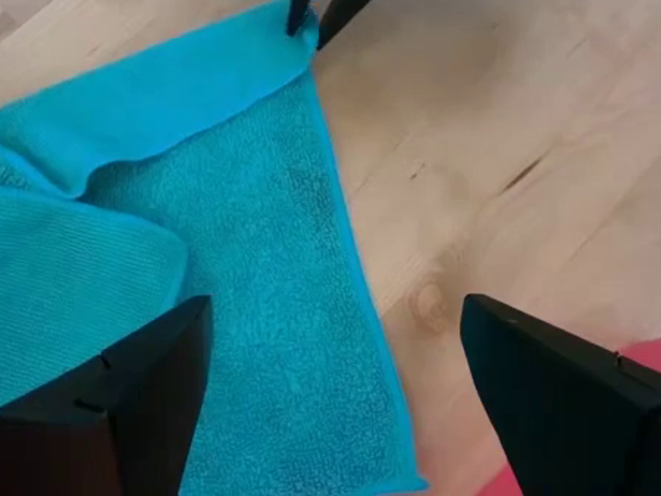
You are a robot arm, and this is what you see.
For the next grasp on the teal towel at x=24, y=225, shift left or shift right?
left
How far is the teal towel at x=24, y=225 beyond where the jaws currently end, along the gripper axis in centimetres? Number only.
9.7
